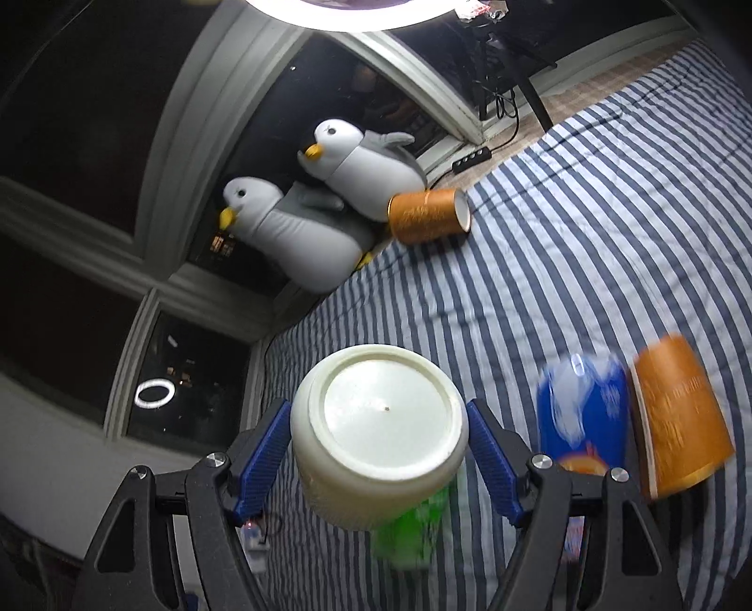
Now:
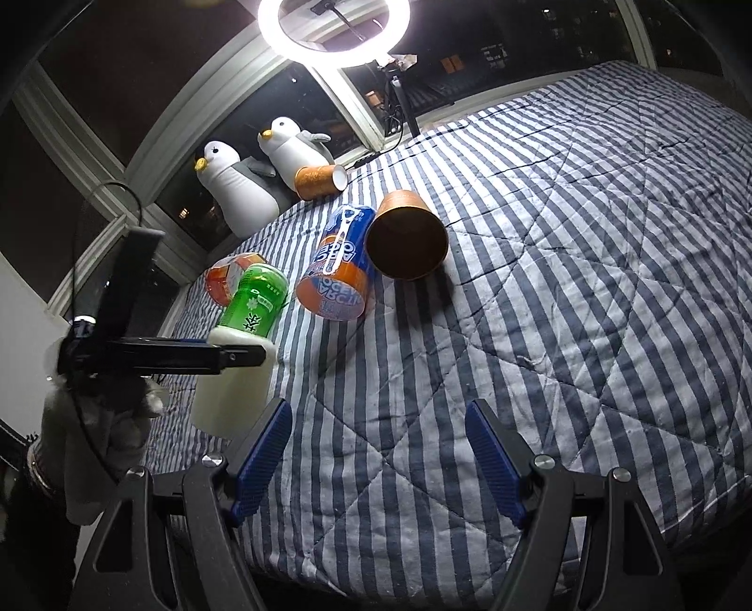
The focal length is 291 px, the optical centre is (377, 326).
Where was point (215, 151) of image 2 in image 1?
[241, 193]
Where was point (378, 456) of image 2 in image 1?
out of view
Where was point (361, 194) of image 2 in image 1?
[514, 243]
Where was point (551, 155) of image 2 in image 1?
out of view
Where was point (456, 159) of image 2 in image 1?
[658, 196]
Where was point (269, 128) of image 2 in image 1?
[313, 142]
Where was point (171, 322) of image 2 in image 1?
[254, 394]
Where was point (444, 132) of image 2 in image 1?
[595, 123]
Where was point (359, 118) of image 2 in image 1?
[441, 99]
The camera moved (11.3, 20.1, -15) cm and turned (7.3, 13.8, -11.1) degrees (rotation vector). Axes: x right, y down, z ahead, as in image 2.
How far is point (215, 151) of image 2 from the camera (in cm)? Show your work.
Match in image 1: (241, 193)
Lens distortion: too large to triangulate
Estimated depth ≈ 51.0 cm
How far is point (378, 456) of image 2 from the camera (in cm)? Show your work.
Match in image 1: out of view, so can't triangulate
Estimated depth ≈ 19.3 cm
